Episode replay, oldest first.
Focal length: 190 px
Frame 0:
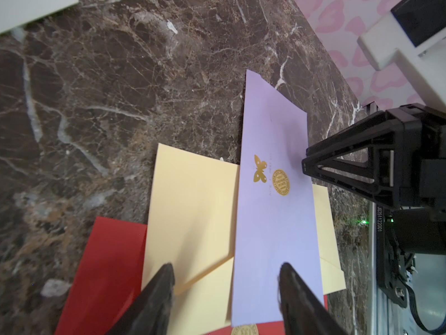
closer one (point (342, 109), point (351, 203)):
point (351, 203)
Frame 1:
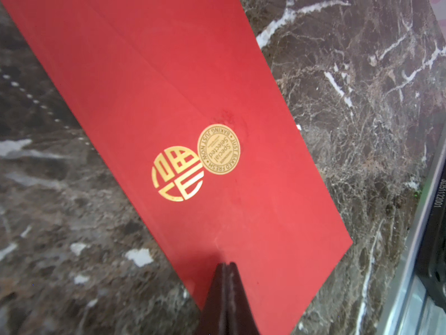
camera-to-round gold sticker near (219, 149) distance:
4.1in
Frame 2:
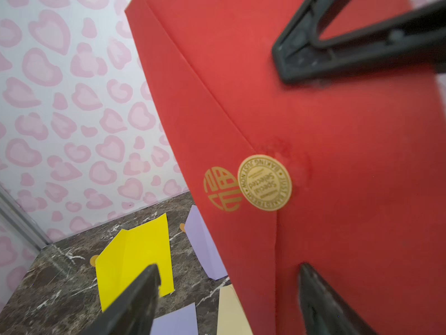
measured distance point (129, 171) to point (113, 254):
8.6in
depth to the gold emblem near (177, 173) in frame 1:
3.6in
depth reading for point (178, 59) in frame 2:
3.9in
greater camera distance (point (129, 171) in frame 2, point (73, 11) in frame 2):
point (129, 171) in frame 2
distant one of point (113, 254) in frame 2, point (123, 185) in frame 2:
point (123, 185) in frame 2
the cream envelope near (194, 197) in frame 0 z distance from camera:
5.5in
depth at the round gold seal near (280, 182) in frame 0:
7.7in
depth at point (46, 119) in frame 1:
3.0in
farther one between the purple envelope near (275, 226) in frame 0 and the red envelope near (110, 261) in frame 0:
the purple envelope
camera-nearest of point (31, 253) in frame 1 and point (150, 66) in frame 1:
point (31, 253) in frame 1
